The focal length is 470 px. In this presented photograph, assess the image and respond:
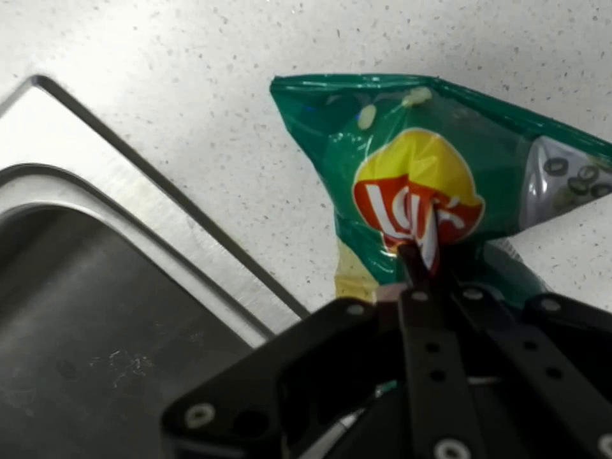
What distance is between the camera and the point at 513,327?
0.335 ft

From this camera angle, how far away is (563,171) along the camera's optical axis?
13.5 centimetres

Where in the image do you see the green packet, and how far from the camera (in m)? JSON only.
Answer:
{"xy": [490, 165], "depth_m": 0.136}

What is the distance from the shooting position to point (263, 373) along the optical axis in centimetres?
9.6

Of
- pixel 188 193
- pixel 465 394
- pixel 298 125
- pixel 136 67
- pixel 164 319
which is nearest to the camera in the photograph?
pixel 465 394

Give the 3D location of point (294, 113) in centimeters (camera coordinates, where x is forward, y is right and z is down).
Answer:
(15.6, -0.4, -3.9)

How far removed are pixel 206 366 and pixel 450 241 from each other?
401 mm

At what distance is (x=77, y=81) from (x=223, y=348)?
298 mm

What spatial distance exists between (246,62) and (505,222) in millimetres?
176

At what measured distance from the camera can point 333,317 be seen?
11.5 centimetres

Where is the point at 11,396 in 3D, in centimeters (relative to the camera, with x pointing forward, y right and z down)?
(51.0, -30.6, 17.5)

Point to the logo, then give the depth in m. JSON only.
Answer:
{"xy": [396, 159], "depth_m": 0.140}

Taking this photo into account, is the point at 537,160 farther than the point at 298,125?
No

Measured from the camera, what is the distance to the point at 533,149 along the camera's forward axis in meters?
0.135

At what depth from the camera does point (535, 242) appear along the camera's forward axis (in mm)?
300

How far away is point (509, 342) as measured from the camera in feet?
0.315

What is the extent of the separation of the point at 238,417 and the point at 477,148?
3.94 inches

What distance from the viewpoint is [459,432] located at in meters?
0.072

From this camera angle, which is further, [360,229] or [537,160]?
[360,229]
